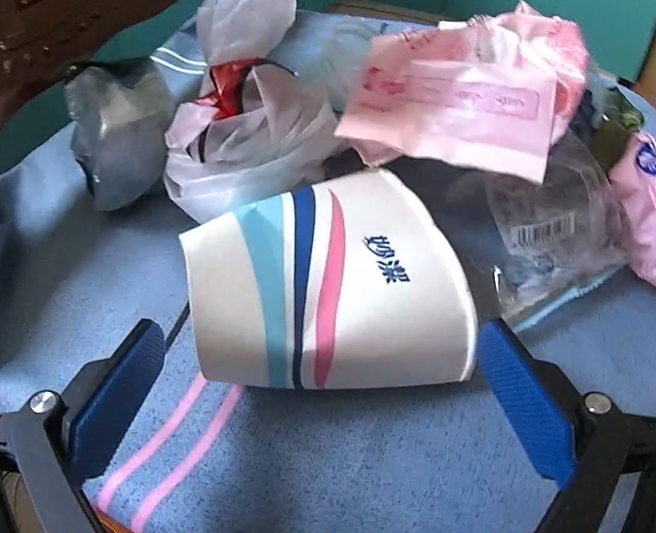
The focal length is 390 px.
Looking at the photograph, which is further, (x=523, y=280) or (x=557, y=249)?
(x=523, y=280)

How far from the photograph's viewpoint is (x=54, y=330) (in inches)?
5.52

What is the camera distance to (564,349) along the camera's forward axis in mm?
135

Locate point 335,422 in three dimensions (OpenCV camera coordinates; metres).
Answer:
(0.003, 0.054, 0.125)

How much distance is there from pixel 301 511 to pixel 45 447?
8.2cm

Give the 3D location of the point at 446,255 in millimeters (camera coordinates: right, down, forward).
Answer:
(38, -3, 119)

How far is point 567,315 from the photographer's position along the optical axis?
0.143 metres

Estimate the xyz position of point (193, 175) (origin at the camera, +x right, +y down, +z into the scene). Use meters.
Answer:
(-0.052, -0.034, 0.140)

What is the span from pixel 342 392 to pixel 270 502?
0.153 ft

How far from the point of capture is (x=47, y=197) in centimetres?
18.6

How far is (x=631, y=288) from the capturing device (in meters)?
0.146

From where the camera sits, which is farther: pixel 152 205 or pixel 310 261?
pixel 152 205

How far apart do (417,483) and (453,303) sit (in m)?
0.062

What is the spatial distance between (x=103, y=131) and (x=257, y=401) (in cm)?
12.7

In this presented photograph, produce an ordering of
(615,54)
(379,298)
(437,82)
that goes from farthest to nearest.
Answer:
(615,54), (437,82), (379,298)

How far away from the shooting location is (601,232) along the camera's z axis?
0.409 ft

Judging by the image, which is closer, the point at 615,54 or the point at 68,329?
the point at 68,329

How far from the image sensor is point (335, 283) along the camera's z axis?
0.358ft

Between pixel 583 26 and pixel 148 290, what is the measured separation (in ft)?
5.193

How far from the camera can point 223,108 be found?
5.01 inches

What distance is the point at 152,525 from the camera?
0.094m

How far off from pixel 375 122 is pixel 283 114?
0.121 ft

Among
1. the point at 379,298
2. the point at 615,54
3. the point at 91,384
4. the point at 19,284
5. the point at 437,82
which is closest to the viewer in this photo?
the point at 91,384
